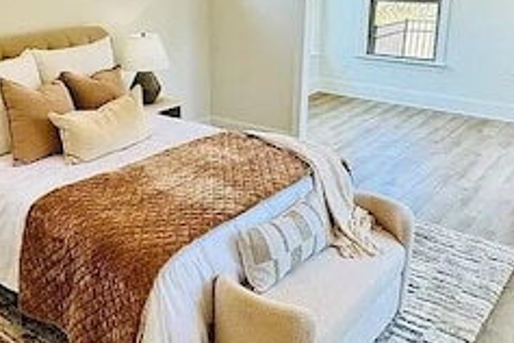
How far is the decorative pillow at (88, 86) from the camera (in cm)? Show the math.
Endpoints: (58, 80), (122, 74)
Actual size ≈ 36.5 cm
Size in the image = √((122 - 58)² + (80 - 74)²) = 64 px
Focal length ≈ 550 px
Depth = focal length × actual size / size in the image = 550 × 36.5 / 64 = 313.7 cm
